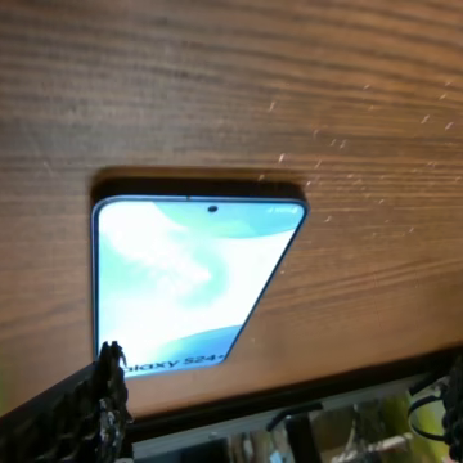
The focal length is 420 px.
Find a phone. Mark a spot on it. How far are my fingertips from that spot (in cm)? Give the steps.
Where the fingertips would meet: at (287, 380), depth ≈ 9.5 cm
Phone: at (194, 237), depth ≈ 15.5 cm
Forward = object depth - fingertip depth = 15.5 - 9.5 = 6.0 cm
Right of the fingertips ≈ -3.5 cm
Down from the fingertips ≈ -3.2 cm
Straight-line distance = sqrt(forward^2 + right^2 + down^2) = sqrt(6.0^2 + (-3.5)^2 + (-3.2)^2) = 7.6 cm
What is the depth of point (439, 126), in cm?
15.5
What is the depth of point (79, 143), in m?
0.117
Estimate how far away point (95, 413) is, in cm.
8.3
